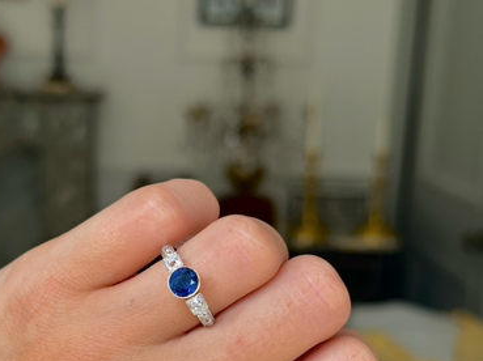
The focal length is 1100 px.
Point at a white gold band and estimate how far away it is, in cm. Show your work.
Pixel: (194, 298)
Edges: (164, 246), (210, 326)
Span in the image = sqrt((210 - 164)**2 + (326 - 246)**2) = 92 px
Actual span ~ 1.9 cm
Distance from the camera = focal length * actual span / span in the image = 1100 * 1.9 / 92 = 22.7 cm
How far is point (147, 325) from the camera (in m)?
0.235
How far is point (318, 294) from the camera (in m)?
0.229
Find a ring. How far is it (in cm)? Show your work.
Pixel: (186, 285)
Edges: (164, 246), (210, 325)
Span in the image = sqrt((210 - 164)**2 + (325 - 246)**2) = 91 px
Actual span ~ 1.9 cm
Distance from the camera = focal length * actual span / span in the image = 1100 * 1.9 / 91 = 23.0 cm
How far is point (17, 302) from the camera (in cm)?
24.4
